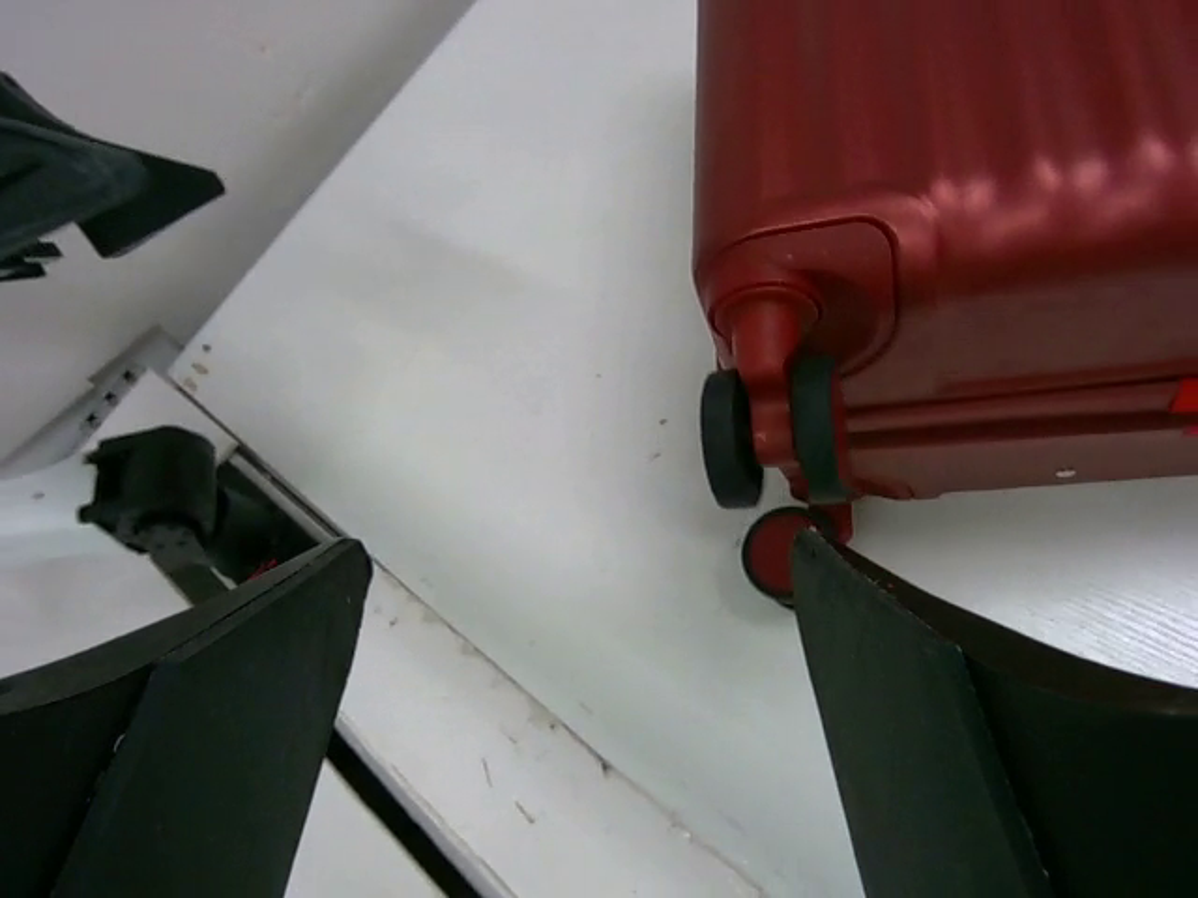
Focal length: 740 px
Query: Suppose a toss meant for the wheel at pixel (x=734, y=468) hit the luggage instead. Did it go wide to the right or left of the target, as seen by the camera?
Options: left | right
Result: right
Query: To centre the luggage in the photo, should the camera be panned right or left?
Options: left | right
Result: right
Query: If a banner gradually covered the image from the top down, which of the wheel or the luggage would be hidden first?
Options: the luggage | the wheel
Result: the luggage
